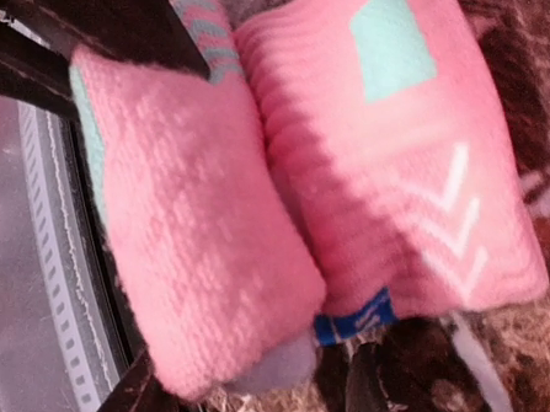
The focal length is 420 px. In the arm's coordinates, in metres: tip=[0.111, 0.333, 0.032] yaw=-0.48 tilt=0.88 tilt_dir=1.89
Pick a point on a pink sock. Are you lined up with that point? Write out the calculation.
Pink sock: at (388, 139)
Spot straight below the gripper: (337, 335)
Error right in the image: about 0.022 m
Error up in the image: about 0.044 m
Image right, in the arm's axes = (cos(yaw), sin(yaw)) = (cos(-0.48), sin(-0.48)) = (0.887, -0.462)
Image up, in the arm's axes = (-sin(yaw), cos(yaw)) = (0.462, 0.887)
Move = error right * image right + error up * image up = 0.022 * (0.887, -0.462) + 0.044 * (0.462, 0.887) = (0.040, 0.029) m
New position = tip + move = (0.111, 0.333) + (0.040, 0.029) = (0.151, 0.362) m
Length of the move = sqrt(0.040^2 + 0.029^2) = 0.049 m
Lined up (within 0.02 m)? 0.049 >= 0.02, so no
